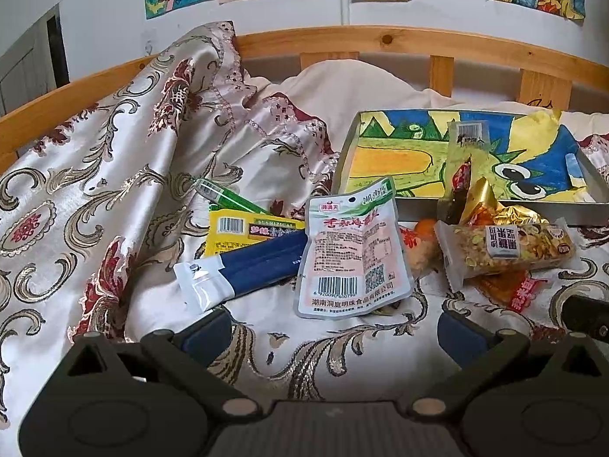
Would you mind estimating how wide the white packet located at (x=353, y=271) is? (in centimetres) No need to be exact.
9 cm

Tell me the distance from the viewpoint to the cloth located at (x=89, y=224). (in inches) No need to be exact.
10 in

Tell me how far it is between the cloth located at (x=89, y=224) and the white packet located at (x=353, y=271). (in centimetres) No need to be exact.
28 cm

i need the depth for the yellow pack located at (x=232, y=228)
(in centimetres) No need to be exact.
29 cm

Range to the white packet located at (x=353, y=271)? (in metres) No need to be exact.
0.27 m

